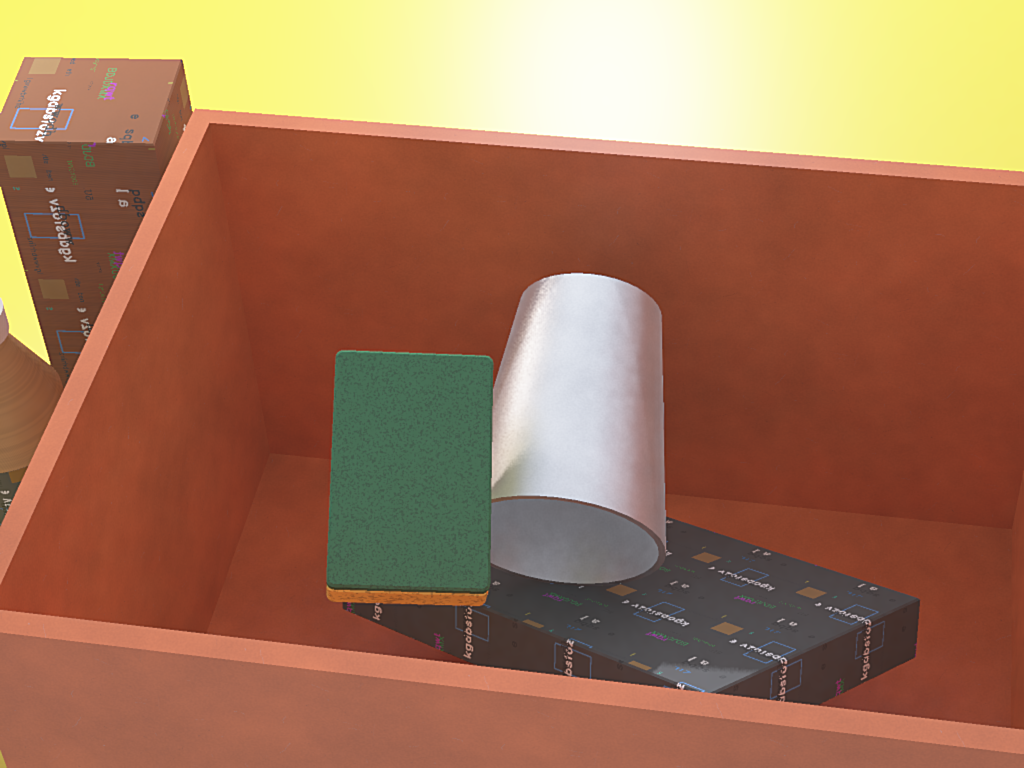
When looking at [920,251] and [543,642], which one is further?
[920,251]

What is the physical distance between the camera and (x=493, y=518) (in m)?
0.871

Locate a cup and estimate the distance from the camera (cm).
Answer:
[580, 435], 81.6 cm

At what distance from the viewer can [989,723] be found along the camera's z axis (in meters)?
0.927

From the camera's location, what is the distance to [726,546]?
3.039 ft

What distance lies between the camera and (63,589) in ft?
2.586

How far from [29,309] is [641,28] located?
0.440 metres

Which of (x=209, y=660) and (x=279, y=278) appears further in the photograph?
(x=279, y=278)

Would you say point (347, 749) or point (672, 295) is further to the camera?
point (672, 295)

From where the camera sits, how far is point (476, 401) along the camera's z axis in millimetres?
798

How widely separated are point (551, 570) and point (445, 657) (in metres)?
0.114

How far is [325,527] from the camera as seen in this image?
102.8cm

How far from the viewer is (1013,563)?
0.984 metres

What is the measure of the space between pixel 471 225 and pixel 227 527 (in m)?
0.201

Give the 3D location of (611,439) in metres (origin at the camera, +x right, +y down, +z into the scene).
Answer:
(0.040, 0.022, 0.819)

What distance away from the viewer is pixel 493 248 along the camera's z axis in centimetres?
93.6

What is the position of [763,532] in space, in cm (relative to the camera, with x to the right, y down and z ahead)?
(12.5, 7.4, 101.3)

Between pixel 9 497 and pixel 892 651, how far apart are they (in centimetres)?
40.2
